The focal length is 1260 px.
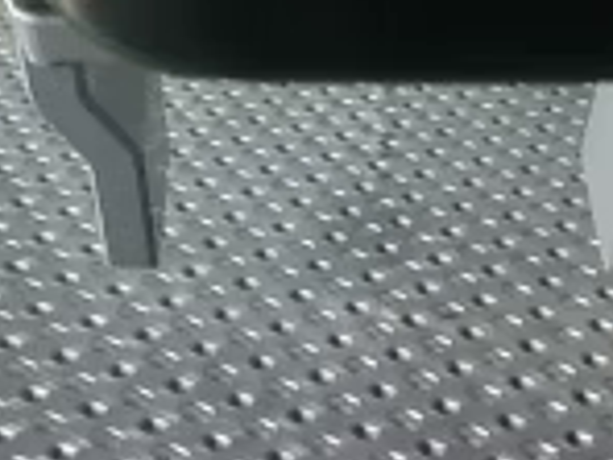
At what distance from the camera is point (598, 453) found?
373 mm

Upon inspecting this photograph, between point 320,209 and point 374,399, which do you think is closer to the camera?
point 374,399

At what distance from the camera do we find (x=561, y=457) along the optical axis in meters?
0.371

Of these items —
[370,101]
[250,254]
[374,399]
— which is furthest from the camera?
[370,101]

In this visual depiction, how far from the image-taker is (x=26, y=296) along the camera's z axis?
1.413 ft

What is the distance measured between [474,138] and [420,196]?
0.185 feet

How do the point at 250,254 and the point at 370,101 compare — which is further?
the point at 370,101

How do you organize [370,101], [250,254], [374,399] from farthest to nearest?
[370,101]
[250,254]
[374,399]

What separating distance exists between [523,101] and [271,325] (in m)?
0.209

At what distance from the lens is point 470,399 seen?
15.43 inches

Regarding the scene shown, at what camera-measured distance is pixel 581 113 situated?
0.564m

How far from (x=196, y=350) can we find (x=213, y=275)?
1.62 inches

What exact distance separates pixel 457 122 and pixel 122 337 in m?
0.208

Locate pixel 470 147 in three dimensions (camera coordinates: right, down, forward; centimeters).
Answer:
(7.0, -3.5, 53.5)

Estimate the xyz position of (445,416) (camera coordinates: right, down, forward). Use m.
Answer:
(0.042, 0.056, 0.385)

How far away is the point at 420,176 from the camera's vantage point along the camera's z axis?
51.4 centimetres

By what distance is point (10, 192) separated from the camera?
48.8 centimetres

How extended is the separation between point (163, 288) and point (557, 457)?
0.146 metres

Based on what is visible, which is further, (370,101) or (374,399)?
(370,101)

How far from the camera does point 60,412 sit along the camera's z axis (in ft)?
1.247

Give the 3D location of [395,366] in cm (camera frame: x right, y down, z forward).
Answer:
(2.8, 4.4, 40.4)

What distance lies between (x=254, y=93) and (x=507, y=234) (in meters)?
0.153

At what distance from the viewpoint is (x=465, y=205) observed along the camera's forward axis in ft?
1.618
